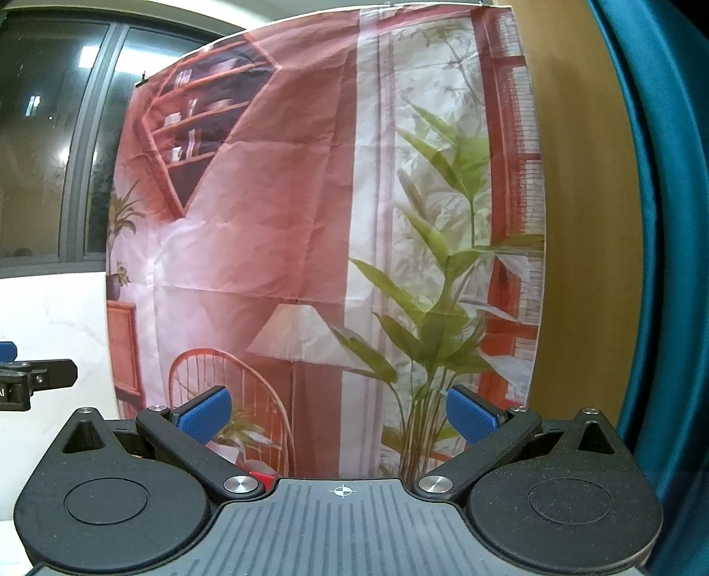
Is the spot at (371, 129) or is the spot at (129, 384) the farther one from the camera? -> The spot at (129, 384)
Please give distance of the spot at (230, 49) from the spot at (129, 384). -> 44.1 in
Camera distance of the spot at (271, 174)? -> 27.6 in
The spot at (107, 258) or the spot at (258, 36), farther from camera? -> The spot at (107, 258)
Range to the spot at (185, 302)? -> 31.8 in
